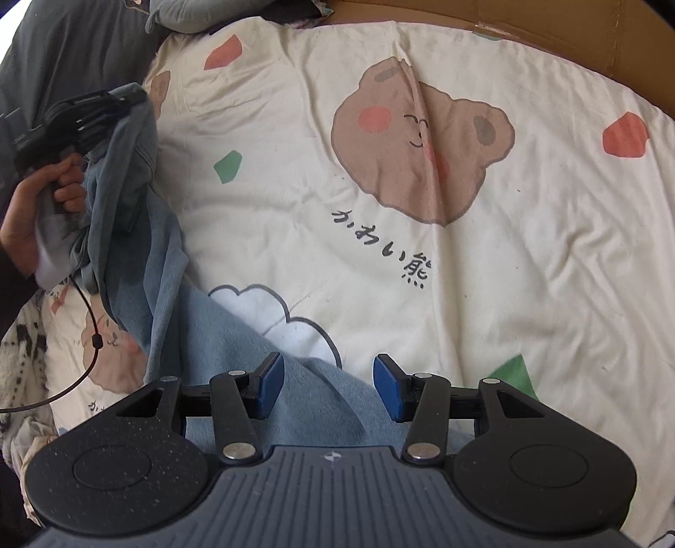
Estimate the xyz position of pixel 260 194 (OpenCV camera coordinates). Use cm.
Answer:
(-8.7, -9.6, 31.7)

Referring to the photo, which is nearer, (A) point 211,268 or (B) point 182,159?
(A) point 211,268

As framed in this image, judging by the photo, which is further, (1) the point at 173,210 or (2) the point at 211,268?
(1) the point at 173,210

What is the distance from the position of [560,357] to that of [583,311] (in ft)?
0.131

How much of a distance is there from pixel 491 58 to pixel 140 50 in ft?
2.113

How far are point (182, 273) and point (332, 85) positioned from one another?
0.925ft

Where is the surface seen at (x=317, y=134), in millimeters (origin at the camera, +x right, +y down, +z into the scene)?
(-26, -163, 313)

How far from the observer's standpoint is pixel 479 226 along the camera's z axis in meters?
0.231

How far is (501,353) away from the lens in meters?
0.199

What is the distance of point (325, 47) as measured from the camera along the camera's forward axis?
362 mm

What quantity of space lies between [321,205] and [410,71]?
0.633 feet

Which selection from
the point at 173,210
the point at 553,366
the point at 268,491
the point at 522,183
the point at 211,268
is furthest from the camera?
the point at 173,210

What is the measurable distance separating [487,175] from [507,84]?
132mm

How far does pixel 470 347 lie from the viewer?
0.209 m

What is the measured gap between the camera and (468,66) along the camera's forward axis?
0.896 ft

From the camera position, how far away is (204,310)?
0.887 feet

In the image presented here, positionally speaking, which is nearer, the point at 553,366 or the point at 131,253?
the point at 553,366

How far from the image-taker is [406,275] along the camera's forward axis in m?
0.240

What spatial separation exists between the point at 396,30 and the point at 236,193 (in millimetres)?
316

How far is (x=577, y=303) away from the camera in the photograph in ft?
0.612

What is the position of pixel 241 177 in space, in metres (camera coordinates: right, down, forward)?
(-0.117, -0.124, 0.338)

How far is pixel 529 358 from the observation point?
191 millimetres

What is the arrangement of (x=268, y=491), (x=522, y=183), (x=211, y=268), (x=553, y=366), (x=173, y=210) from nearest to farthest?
(x=268, y=491) → (x=553, y=366) → (x=522, y=183) → (x=211, y=268) → (x=173, y=210)
